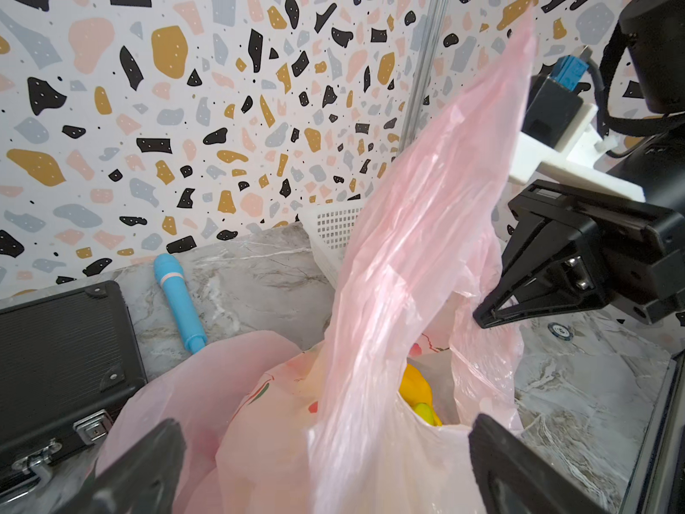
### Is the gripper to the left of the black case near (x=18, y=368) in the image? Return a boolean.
False

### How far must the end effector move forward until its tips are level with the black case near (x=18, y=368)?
0.171 meters

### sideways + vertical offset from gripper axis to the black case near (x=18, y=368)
0.334 meters to the left, 0.144 meters down

